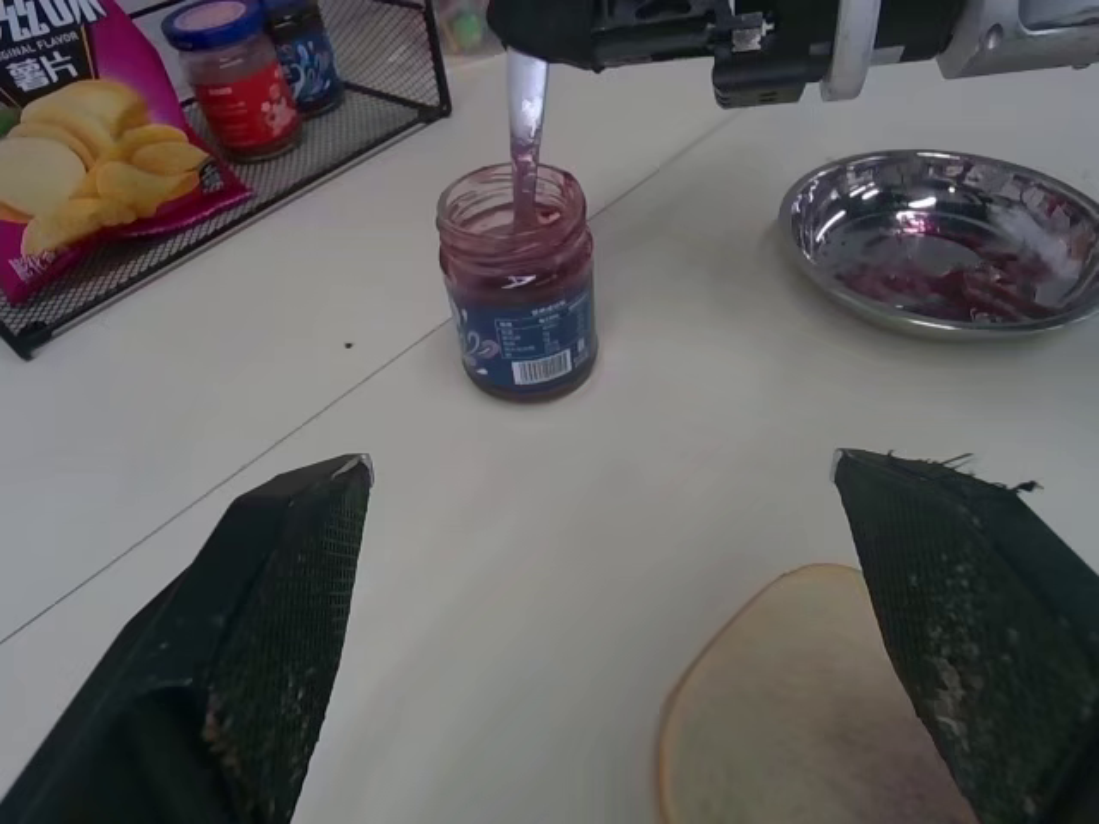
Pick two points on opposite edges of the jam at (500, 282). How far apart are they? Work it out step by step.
Physical size ≈ 5.4 cm
Opposite edges: (444, 286), (592, 278)
Size in pixels = √((592 − 444)² + (286 − 278)²) = 148 px
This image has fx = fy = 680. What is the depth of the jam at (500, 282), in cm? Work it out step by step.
Depth = focal length × physical size / size in pixels = 680 × 5.4 / 148 = 24.8 cm
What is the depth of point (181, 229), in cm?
39.3
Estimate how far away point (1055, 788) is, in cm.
6.0
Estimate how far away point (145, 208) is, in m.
0.36
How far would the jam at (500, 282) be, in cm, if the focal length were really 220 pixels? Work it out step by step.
Depth = focal length × physical size / size in pixels = 220 × 5.4 / 148 = 8.0 cm
